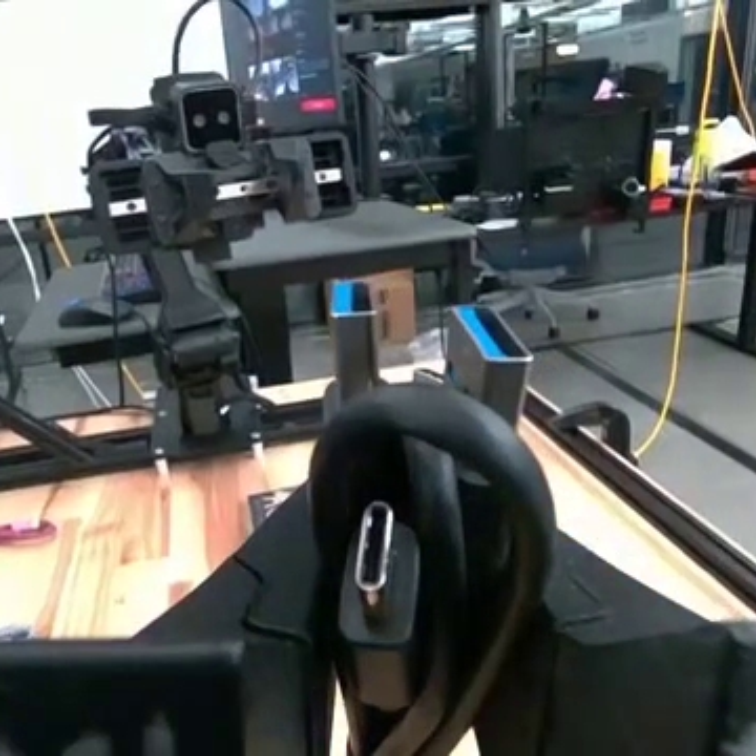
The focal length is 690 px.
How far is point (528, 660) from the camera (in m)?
0.07
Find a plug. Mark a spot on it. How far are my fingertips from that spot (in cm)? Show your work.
Where the fingertips would meet: pixel (392, 493), depth ~ 10.9 cm
Plug: pixel (381, 580), depth ~ 7.5 cm
Ahead = object depth - fingertip depth = 7.5 - 10.9 = -3.4 cm
Right of the fingertips ~ -0.5 cm
Down from the fingertips ~ 0.4 cm
Straight-line distance = sqrt(ahead**2 + right**2 + down**2) = sqrt((-3.4)**2 + (-0.5)**2 + 0.4**2) = 3.5 cm
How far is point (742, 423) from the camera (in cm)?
240.5
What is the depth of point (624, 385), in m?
2.77
